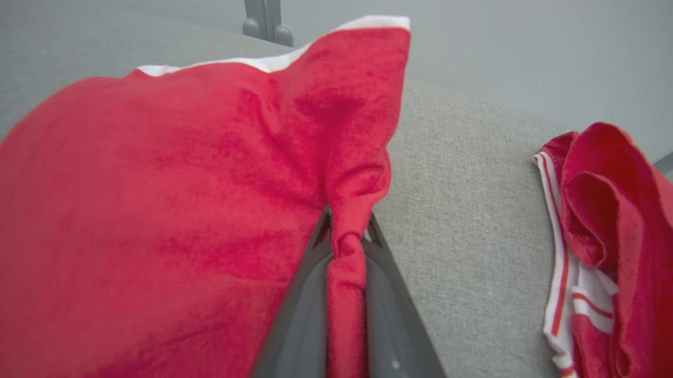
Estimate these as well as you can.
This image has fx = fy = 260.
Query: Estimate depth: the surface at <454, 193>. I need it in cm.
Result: 17.6
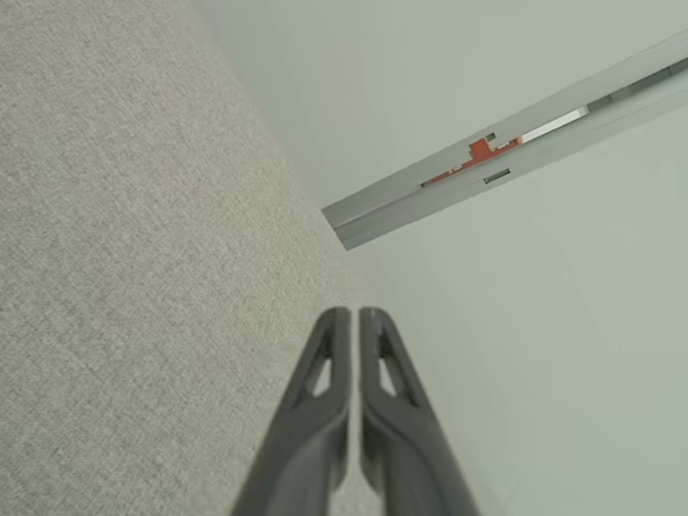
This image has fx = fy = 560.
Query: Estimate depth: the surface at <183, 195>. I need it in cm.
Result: 27.7
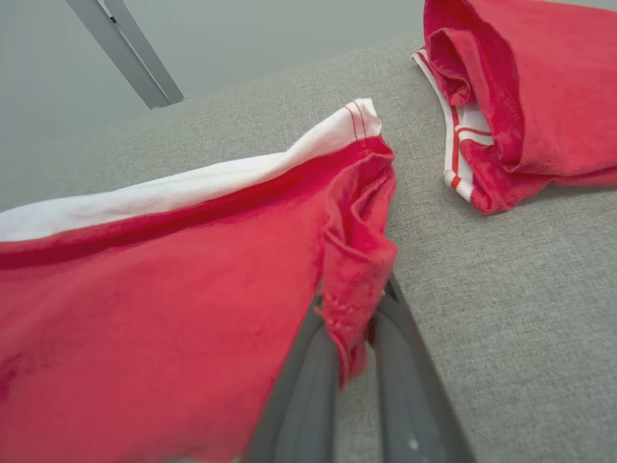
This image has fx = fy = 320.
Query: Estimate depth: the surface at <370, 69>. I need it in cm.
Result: 26.6
